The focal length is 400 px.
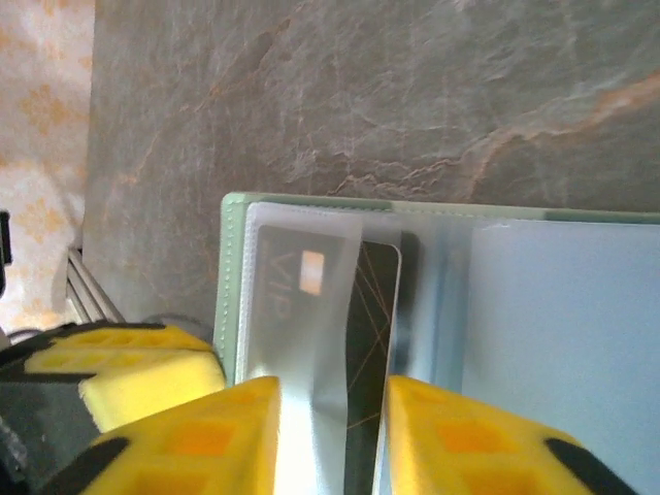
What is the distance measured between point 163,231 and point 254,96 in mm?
136

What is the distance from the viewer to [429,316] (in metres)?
0.101

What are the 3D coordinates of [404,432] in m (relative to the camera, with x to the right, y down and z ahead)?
(0.013, 0.034, 0.072)

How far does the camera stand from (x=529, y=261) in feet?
0.273

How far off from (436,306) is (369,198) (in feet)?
0.155

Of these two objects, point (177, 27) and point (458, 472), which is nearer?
point (458, 472)

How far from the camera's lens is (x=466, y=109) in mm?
107

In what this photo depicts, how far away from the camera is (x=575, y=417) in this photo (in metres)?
0.077

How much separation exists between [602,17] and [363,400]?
0.103 m

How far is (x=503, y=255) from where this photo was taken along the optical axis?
3.44 inches

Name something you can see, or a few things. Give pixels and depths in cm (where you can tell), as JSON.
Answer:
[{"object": "card holder", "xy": [232, 268]}, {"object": "dark card", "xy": [371, 310], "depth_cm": 10.3}]

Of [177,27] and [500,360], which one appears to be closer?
[500,360]

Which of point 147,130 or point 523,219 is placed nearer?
point 523,219

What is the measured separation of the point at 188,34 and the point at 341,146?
169 mm

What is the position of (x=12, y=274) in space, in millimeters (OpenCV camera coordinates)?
(-423, 40, 525)

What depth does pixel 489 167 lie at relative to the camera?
0.336ft

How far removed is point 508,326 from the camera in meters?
0.086

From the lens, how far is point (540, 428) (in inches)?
2.64
